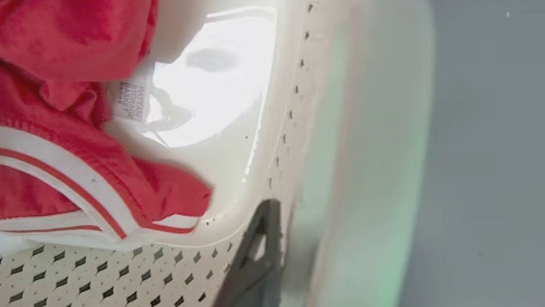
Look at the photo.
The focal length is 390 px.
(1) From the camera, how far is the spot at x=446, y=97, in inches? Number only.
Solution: 14.3
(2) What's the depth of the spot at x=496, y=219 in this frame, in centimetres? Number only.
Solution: 38.5
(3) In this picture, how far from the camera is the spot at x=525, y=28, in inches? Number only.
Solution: 13.3
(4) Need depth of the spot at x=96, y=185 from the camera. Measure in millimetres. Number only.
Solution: 230
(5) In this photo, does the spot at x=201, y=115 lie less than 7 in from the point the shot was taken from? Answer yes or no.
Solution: No
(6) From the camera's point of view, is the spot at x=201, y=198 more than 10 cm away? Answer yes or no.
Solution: Yes
